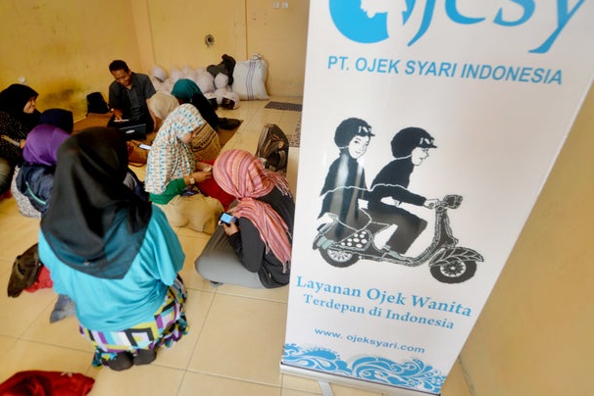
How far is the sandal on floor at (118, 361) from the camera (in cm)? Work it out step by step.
Edge pixels: (104, 365), (132, 357)
Physical size: about 13.7 cm
Size in the image = sqrt((132 - 104)^2 + (365 - 357)^2) = 29 px
Focal length: about 310 px
Depth = focal length * physical size / size in the image = 310 * 13.7 / 29 = 146.4 cm
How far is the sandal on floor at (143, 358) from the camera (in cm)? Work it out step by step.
Edge pixels: (133, 358), (156, 356)
Physical size: about 11.3 cm
Size in the image = sqrt((156 - 133)^2 + (358 - 356)^2) = 23 px
Depth = focal length * physical size / size in the image = 310 * 11.3 / 23 = 152.3 cm
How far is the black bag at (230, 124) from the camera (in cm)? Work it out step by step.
Edge pixels: (218, 120), (242, 123)
Physical size: about 30.9 cm
Size in the image = sqrt((242 - 218)^2 + (123 - 120)^2) = 24 px
Depth = focal length * physical size / size in the image = 310 * 30.9 / 24 = 399.1 cm
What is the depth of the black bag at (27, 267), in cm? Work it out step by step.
Edge pixels: (35, 243), (16, 297)
Physical size: about 33.8 cm
Size in the image = sqrt((35 - 16)^2 + (297 - 243)^2) = 57 px
Depth = focal length * physical size / size in the image = 310 * 33.8 / 57 = 183.8 cm
